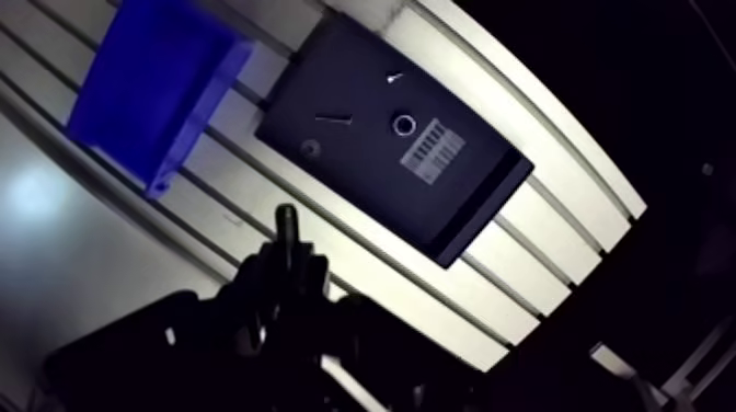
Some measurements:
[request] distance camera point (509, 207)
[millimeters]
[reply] about 389 mm
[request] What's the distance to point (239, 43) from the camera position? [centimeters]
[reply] about 27.4 cm
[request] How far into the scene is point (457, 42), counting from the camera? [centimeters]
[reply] about 34.2 cm
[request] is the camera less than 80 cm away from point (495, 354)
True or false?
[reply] true
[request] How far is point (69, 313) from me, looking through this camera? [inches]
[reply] about 17.0 in
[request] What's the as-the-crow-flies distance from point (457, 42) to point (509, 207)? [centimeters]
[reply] about 16.3 cm
